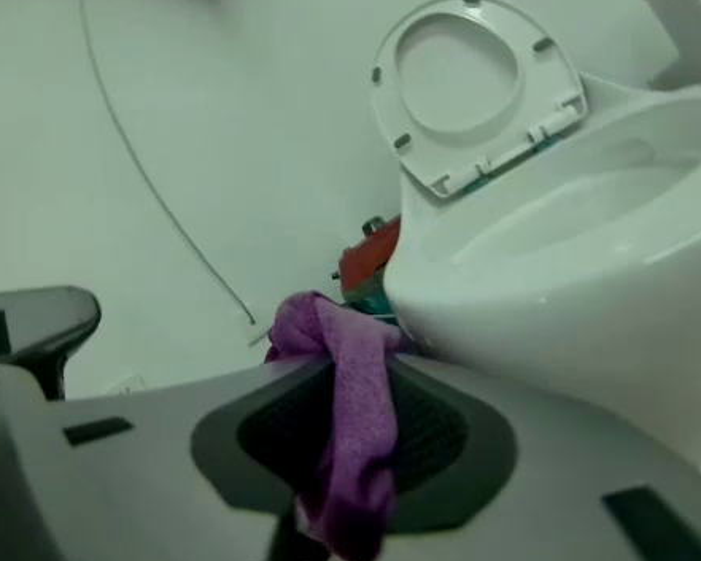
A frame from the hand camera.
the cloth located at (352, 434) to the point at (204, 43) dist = 1.495 m.
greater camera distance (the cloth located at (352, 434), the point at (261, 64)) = The point at (261, 64).
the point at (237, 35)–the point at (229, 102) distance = 0.644 m.
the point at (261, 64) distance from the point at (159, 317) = 1.211 m.
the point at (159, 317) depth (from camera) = 0.460 m.
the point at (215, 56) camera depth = 0.738 m.
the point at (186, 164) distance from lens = 0.578 m.
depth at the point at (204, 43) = 0.703 m.
